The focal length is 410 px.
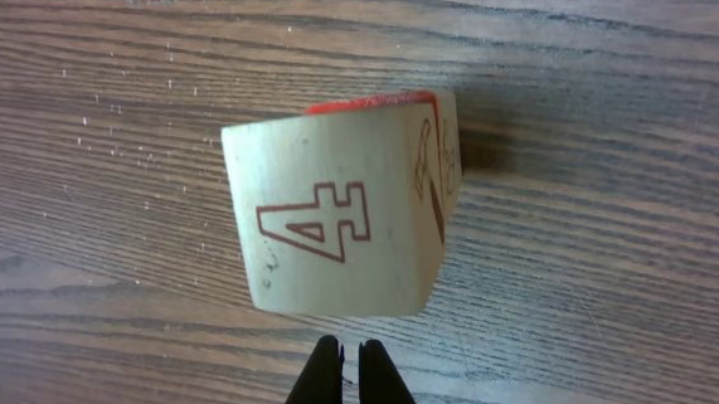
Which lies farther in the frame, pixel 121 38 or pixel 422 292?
pixel 121 38

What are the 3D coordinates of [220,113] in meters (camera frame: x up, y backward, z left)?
(0.036, -0.167, 0.056)

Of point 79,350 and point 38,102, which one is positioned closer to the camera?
point 38,102

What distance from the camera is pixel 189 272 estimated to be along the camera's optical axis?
19.3 cm

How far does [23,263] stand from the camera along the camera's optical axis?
230mm

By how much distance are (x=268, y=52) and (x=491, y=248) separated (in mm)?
110

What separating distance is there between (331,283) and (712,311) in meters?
0.136

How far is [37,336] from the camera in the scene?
0.243 metres

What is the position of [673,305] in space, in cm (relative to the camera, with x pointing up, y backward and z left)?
(-3.4, -13.0, -10.2)

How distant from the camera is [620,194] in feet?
0.421

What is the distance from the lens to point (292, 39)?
151 mm

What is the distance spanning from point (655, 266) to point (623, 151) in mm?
39

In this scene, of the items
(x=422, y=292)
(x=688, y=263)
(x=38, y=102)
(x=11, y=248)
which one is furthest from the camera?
(x=11, y=248)

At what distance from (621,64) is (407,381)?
0.138 m

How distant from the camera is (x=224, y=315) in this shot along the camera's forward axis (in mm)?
191

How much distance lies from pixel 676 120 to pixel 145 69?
0.195 meters

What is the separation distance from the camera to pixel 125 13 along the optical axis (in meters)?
0.171

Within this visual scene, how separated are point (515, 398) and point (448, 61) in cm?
12.8

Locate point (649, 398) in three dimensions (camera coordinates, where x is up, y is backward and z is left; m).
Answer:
(-0.069, -0.139, -0.101)

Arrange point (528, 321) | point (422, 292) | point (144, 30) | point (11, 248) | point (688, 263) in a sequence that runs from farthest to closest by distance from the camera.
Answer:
point (11, 248) → point (144, 30) → point (528, 321) → point (688, 263) → point (422, 292)

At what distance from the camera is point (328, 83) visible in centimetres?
15.0

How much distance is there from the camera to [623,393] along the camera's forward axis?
0.142 m
